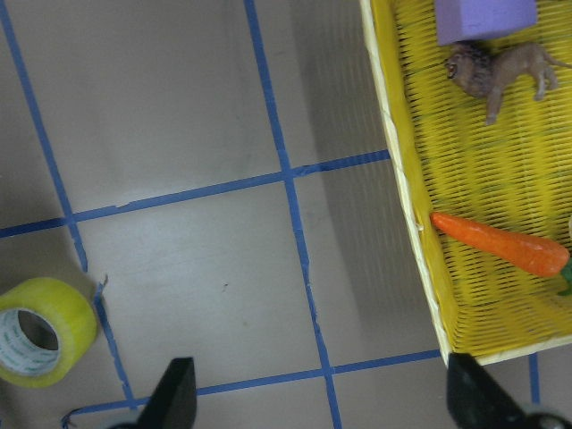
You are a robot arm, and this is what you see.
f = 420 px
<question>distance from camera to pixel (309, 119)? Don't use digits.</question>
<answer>Forty-two centimetres.</answer>
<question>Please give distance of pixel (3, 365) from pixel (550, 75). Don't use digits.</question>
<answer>Sixty-three centimetres.</answer>
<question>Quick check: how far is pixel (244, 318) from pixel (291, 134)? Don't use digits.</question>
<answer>Twenty-one centimetres.</answer>
